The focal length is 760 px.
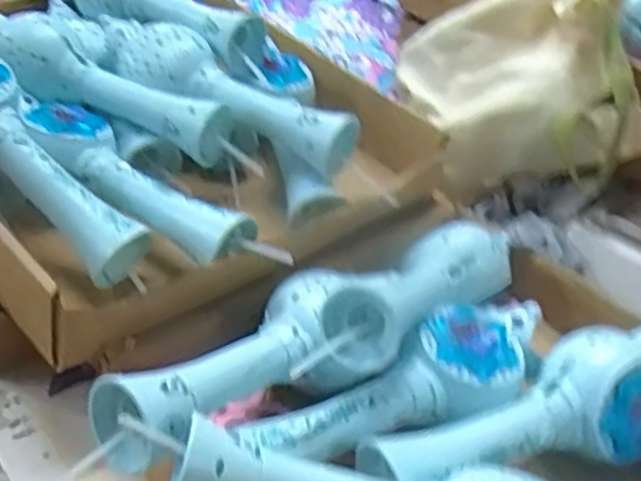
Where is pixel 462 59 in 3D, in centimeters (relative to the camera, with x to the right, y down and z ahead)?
(13.3, -17.1, 72.2)

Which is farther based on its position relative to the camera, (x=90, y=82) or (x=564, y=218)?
(x=564, y=218)

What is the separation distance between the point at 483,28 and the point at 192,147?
310 millimetres

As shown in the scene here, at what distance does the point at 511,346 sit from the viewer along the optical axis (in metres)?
0.50

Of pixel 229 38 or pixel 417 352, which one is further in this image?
pixel 229 38

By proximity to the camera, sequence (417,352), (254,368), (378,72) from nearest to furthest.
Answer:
(254,368), (417,352), (378,72)

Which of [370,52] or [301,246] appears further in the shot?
[370,52]

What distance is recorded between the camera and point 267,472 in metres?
0.36

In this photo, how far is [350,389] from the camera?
47.4 cm

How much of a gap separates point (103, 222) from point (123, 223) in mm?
13

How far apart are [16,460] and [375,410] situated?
213mm

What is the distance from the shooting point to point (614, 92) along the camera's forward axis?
0.62m

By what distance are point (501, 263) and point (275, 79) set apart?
0.25m

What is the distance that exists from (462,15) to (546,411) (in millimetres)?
394

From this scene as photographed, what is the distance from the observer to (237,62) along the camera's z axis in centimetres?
63.5

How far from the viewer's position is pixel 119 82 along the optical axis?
1.935ft

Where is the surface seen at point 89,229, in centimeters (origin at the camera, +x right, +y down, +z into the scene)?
(-14.7, -0.7, 47.6)

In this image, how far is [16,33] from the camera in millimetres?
590

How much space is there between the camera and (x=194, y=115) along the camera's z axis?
0.56m

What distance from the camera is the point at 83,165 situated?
0.54 metres

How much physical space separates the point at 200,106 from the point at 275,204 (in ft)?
0.37

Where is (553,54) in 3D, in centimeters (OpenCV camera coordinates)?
(20.1, -16.1, 66.8)

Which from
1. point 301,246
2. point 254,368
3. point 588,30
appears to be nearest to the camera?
point 254,368
